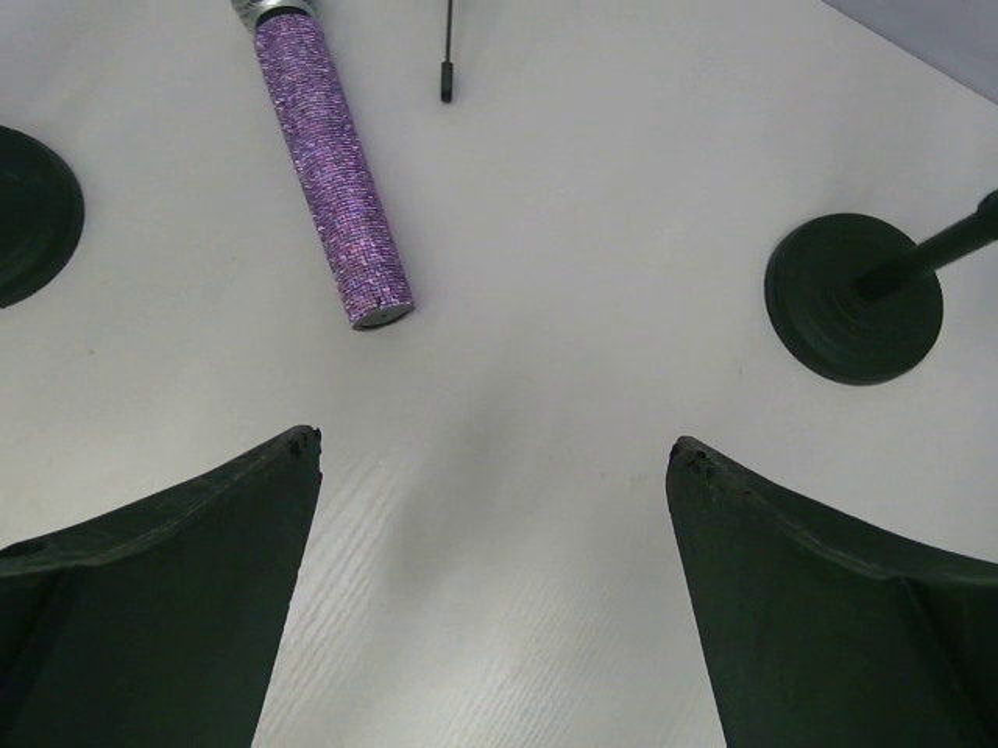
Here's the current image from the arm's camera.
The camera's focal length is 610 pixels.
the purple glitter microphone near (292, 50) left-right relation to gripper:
Left.
